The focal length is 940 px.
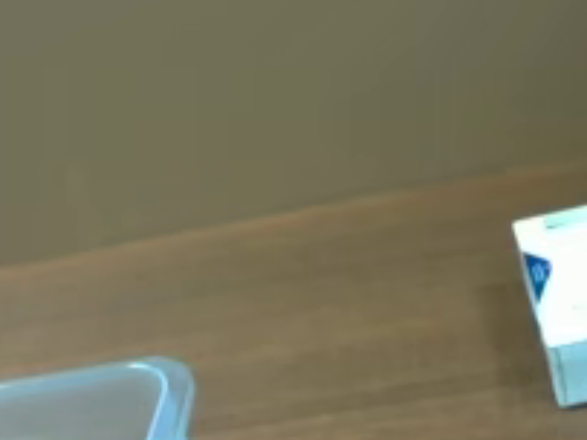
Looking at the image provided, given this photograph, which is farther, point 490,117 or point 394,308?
point 490,117

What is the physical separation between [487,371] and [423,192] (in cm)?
21.3

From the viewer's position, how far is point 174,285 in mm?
589

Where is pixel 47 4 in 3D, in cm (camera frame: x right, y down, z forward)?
(-14.7, -13.2, 59.5)

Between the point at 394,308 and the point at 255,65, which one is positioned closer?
the point at 394,308

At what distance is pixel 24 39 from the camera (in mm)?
605

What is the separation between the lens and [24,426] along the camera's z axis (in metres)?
0.328

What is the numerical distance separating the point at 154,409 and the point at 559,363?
6.53 inches

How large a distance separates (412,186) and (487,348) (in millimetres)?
205

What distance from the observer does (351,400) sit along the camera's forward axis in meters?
0.436

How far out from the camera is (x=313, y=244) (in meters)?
0.590

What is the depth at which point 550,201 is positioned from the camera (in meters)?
0.560

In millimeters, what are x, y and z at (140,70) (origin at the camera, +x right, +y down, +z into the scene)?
(-94, -94, 609)

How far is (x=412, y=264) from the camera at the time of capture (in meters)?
0.534

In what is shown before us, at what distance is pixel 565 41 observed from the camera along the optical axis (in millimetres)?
578

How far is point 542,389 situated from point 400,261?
0.505ft

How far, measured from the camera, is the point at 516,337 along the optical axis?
0.445 meters

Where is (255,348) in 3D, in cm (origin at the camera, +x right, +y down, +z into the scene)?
(-1.7, 6.7, 49.9)

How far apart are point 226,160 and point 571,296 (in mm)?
297

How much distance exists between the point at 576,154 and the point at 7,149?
1.232 ft
